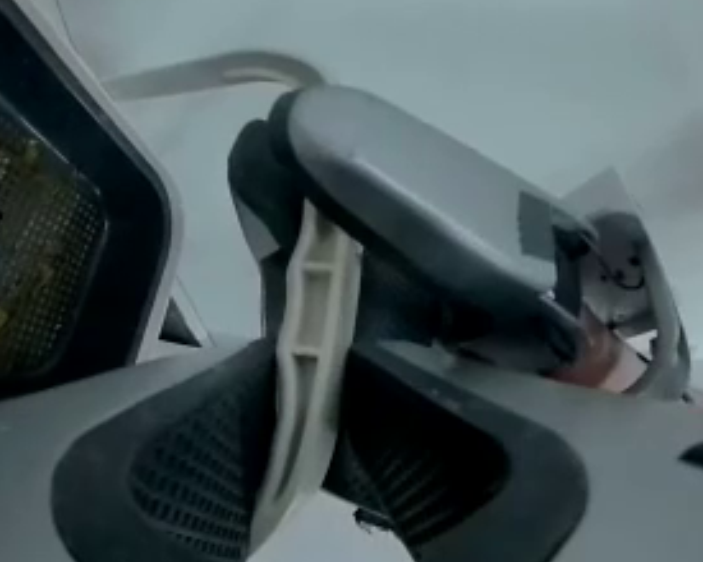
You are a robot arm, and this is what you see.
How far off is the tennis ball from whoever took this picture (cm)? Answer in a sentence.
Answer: I don't see the tennis ball anywhere in the frame.
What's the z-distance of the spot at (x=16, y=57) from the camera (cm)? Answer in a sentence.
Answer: The camera sees the spot at (x=16, y=57) at a depth of 12 cm.
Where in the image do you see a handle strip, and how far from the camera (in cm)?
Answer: (x=305, y=330), 10 cm
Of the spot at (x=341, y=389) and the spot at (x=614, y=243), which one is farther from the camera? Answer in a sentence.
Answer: Comparing how far the spot at (x=614, y=243) and the spot at (x=341, y=389) are from the camera, the farther is the spot at (x=614, y=243).
